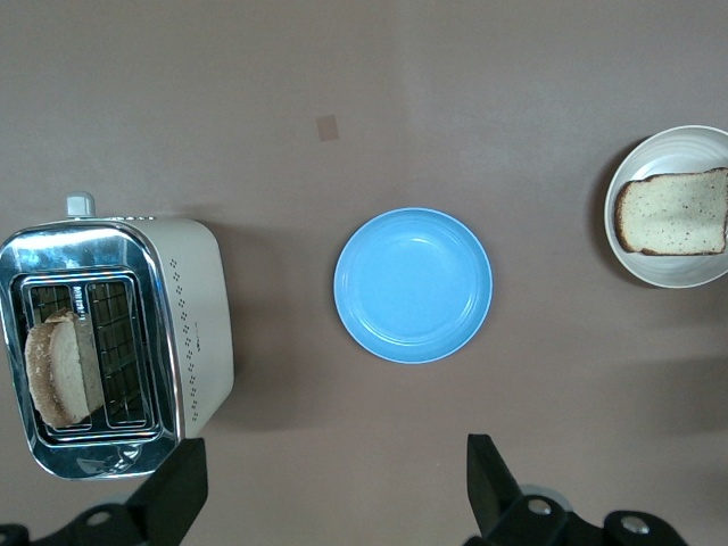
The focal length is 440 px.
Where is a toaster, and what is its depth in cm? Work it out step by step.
Position in the image: (140, 279)
Edge pixels: (101, 219), (139, 474)
Size in pixels = √((139 − 101)² + (474 − 219)²) = 258 px
Real size ≈ 25.0 cm
Distance from the camera = focal length × real size / size in pixels = 440 × 25.0 / 258 = 42.6 cm
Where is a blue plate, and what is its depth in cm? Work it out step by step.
Position in the image: (413, 278)
Edge pixels: (334, 286), (491, 286)
Size in pixels = 491 − 334 = 157 px
Real size ≈ 19.9 cm
Distance from the camera = focal length × real size / size in pixels = 440 × 19.9 / 157 = 55.8 cm
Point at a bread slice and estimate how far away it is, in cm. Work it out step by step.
Position in the image: (668, 215)
Edge pixels: (671, 174), (671, 255)
Size in pixels = 255 − 174 = 81 px
Real size ≈ 10.0 cm
Distance from the camera = focal length × real size / size in pixels = 440 × 10.0 / 81 = 54.3 cm
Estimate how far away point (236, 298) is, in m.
0.58
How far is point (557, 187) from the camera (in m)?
0.56
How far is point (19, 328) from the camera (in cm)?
40.3
